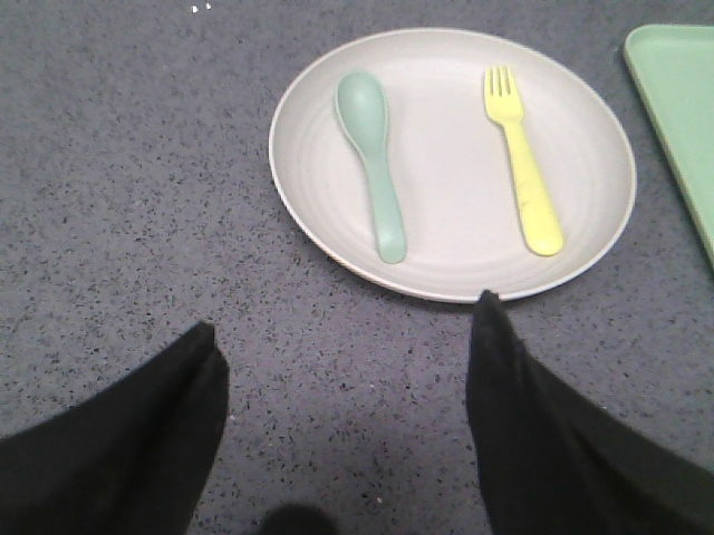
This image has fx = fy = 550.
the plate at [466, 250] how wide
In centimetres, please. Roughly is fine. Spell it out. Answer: Twenty-two centimetres.
